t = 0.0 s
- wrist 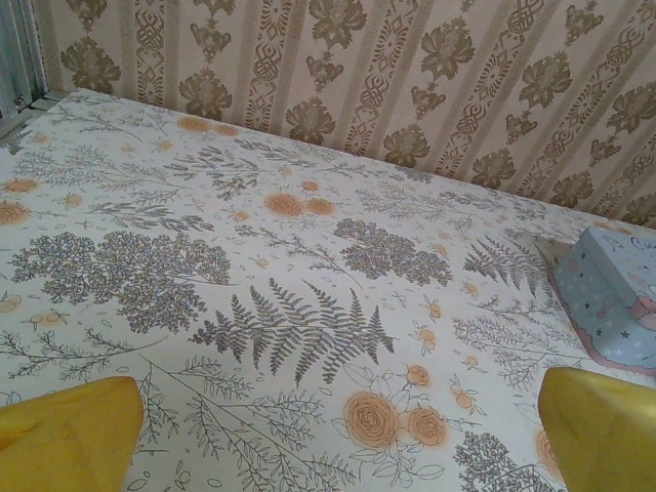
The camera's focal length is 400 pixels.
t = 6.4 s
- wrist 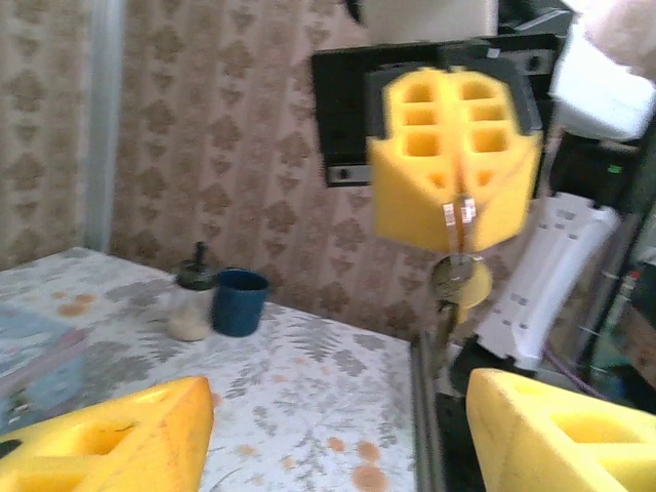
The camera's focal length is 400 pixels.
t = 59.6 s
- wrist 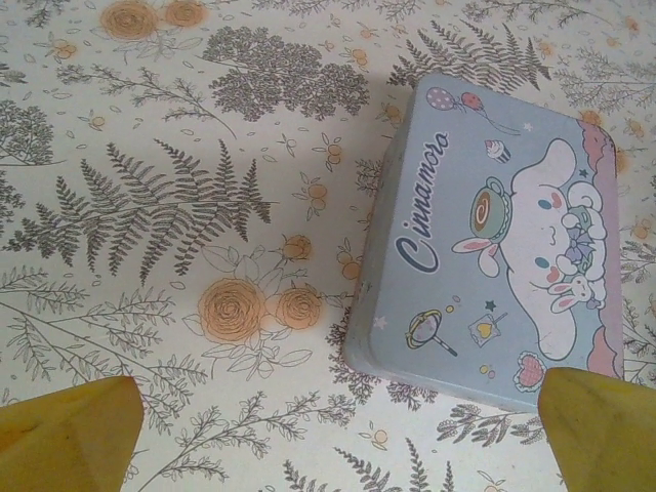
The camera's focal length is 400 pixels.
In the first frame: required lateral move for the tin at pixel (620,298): Right
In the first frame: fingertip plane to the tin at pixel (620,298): 9 inches
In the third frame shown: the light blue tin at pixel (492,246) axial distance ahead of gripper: 5 inches
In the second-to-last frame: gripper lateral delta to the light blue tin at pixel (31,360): Left by 12 inches
